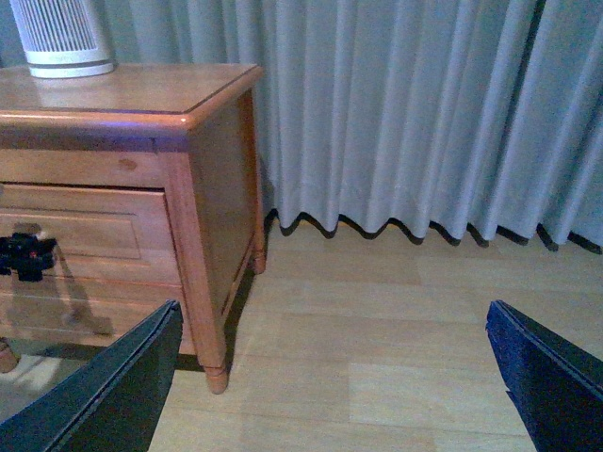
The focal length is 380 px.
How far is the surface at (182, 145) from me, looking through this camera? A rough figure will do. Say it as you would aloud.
Forty-one centimetres.
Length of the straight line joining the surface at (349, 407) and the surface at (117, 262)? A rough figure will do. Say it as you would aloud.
Forty-five centimetres.
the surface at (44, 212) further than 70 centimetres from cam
No.
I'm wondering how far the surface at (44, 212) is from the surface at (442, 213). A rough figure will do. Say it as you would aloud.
Ninety-six centimetres.
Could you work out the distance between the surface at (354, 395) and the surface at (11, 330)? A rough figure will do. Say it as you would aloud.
Fifty-eight centimetres.
